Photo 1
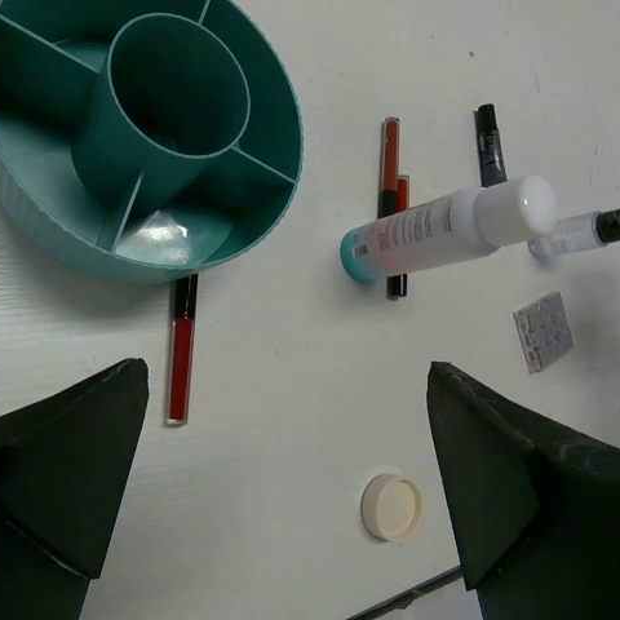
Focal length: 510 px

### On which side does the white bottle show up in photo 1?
right

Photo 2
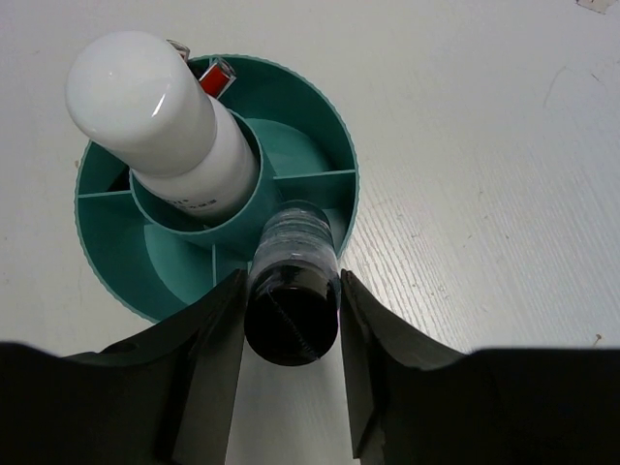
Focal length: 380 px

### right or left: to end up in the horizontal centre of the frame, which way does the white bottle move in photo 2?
right

